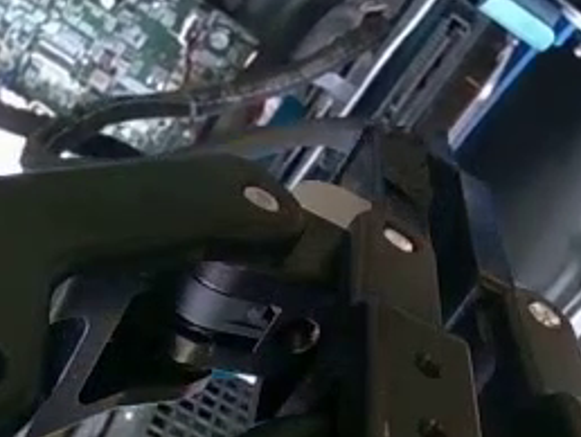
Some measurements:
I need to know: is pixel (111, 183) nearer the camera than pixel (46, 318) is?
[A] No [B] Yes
A
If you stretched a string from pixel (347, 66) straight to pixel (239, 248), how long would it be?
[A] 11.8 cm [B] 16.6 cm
A
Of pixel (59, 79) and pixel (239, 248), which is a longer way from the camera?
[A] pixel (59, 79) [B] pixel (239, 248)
A
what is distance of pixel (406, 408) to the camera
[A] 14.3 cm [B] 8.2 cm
B
